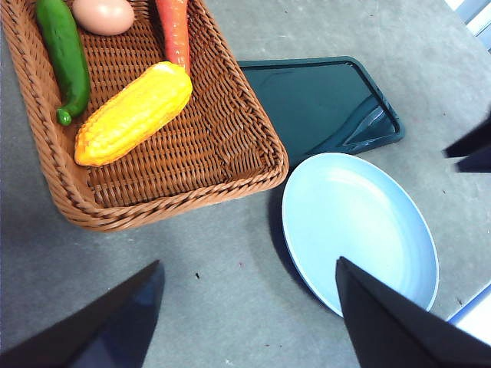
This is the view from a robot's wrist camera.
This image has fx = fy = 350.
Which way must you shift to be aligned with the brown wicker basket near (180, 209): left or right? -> Left
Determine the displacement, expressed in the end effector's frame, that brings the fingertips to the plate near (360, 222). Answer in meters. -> Right by 0.130 m; down by 0.118 m; forward by 0.270 m
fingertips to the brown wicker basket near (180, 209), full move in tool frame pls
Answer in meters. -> Left by 0.054 m; down by 0.039 m; forward by 0.135 m
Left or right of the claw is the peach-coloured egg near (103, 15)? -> Left
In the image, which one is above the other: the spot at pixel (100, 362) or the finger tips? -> The finger tips
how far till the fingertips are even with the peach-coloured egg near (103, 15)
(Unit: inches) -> 11.2 in
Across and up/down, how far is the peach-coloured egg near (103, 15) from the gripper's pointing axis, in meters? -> Left by 0.150 m; up by 0.107 m
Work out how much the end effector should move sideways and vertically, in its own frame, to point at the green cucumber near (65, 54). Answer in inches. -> Left by 6.6 in; up by 2.8 in
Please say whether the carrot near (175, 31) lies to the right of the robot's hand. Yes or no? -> No
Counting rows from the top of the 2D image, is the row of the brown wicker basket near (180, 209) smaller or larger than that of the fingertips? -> Smaller
